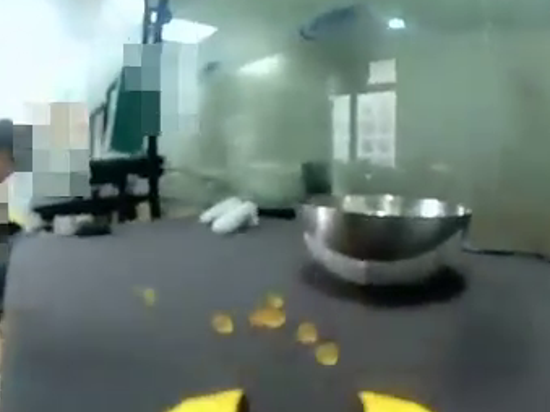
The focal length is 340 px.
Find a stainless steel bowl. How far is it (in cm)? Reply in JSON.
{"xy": [377, 227], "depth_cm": 29.0}
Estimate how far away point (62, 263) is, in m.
0.437
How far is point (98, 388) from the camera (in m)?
0.177
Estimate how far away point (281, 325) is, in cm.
28.4
